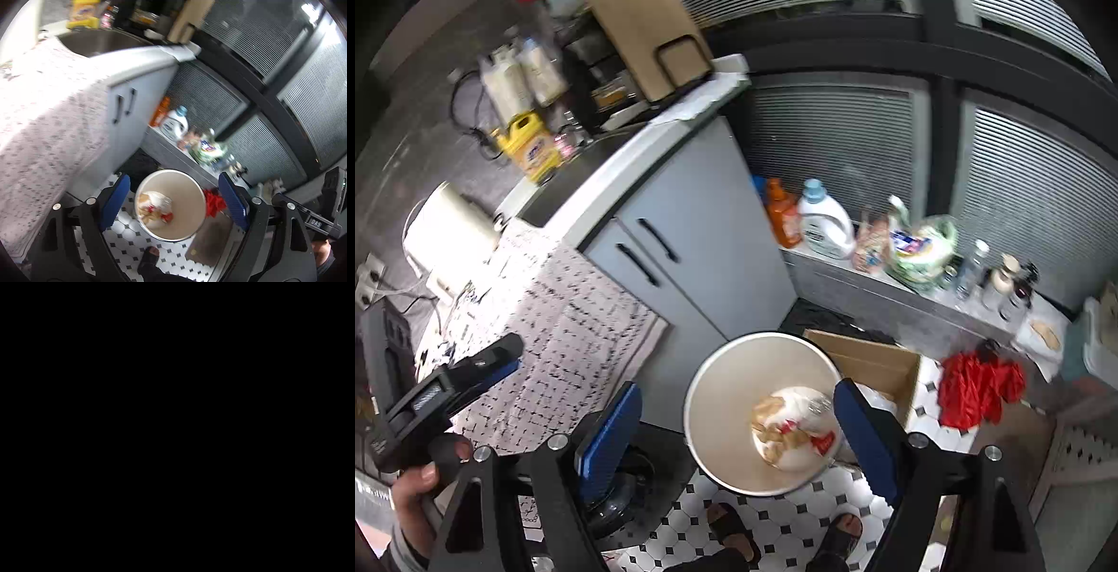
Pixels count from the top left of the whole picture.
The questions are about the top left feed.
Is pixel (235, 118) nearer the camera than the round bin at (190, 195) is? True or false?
false
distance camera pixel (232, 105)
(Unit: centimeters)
70.8
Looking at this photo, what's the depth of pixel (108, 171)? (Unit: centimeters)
78.3
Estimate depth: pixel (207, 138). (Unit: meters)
0.824
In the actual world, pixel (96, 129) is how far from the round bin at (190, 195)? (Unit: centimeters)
40.2
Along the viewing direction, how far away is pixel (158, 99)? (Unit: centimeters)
70.8
